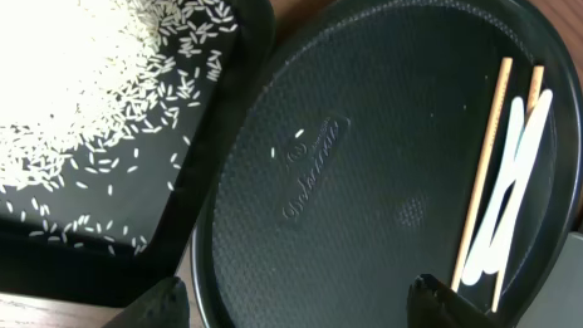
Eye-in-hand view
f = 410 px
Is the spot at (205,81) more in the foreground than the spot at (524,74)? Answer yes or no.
Yes.

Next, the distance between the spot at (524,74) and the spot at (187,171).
I get 28.5 centimeters.

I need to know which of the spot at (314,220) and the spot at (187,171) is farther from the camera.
I think the spot at (314,220).

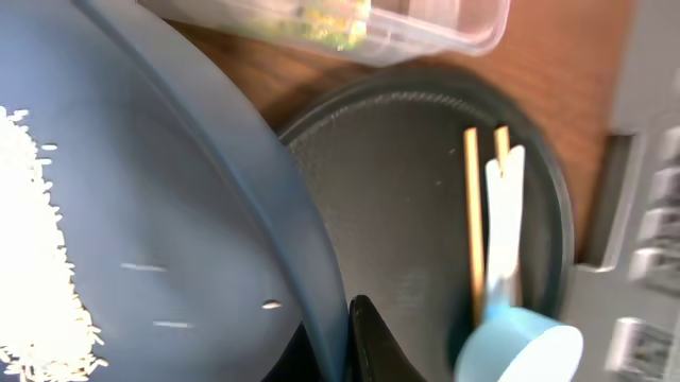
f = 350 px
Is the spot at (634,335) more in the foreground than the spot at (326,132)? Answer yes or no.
No.

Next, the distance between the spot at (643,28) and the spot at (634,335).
I get 31.2 centimeters.

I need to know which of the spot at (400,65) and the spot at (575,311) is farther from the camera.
I think the spot at (575,311).

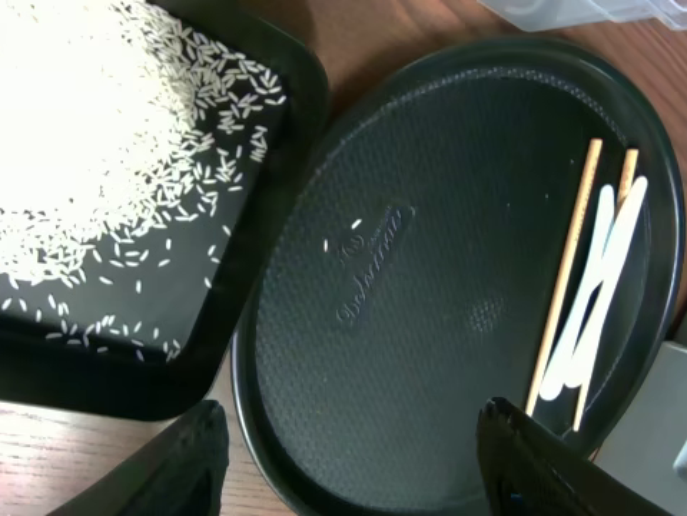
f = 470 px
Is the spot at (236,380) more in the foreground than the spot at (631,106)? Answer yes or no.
Yes.

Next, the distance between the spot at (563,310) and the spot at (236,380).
I get 24.8 centimeters.

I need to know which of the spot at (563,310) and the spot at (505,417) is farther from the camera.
I think the spot at (563,310).

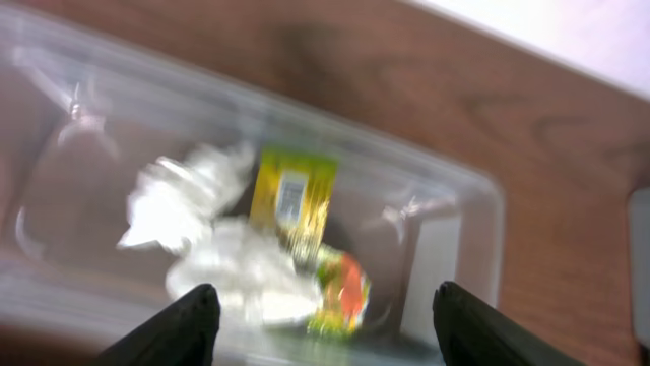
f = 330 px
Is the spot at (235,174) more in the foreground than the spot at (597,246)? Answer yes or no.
Yes.

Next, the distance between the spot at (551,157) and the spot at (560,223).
I get 7.4 centimeters.

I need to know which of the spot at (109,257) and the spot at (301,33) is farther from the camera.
I think the spot at (301,33).

